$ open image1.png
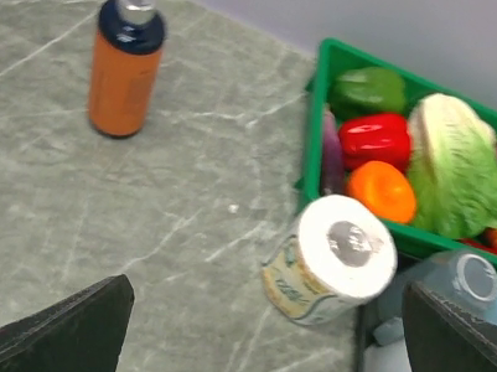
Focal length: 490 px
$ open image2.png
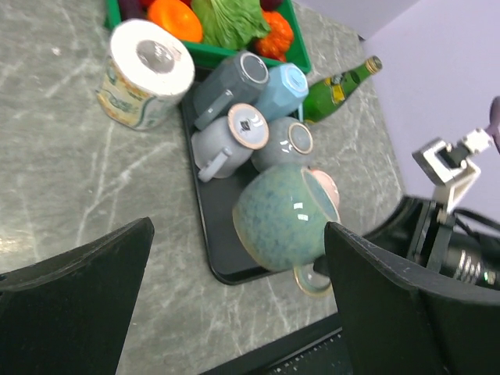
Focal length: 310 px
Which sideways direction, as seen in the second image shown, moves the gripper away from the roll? right
